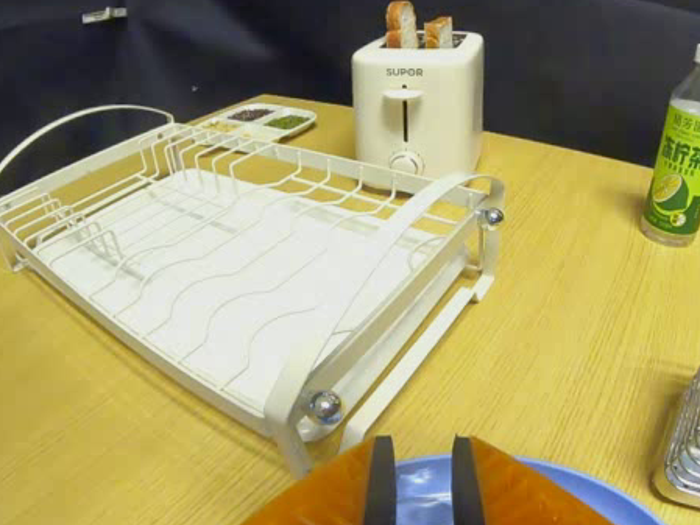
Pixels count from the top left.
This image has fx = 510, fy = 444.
Prompt: camera to the desk at [72, 436] distance pls
[meters]
Response: 0.291 m

Prompt: I'd like the distance from the camera to the dish rack at [243, 257]. [meters]
Response: 0.428 m

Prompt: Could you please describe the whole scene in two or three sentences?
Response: A white wire dish rack stands empty on a light wooden table, with a cream toaster holding bread behind it and a sectioned dish of small items nearby. A bottle with a green label stands on the right, above part of a metal wire object at the edge. At the bottom, the gripper's orange and black fingers are over a blue dish.

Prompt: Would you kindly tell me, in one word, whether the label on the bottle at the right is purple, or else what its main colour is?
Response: Green

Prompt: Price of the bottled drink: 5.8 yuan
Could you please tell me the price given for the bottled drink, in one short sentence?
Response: The bottled drink costs 5.8 yuan.

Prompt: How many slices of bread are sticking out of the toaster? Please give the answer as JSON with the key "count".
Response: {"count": 2}

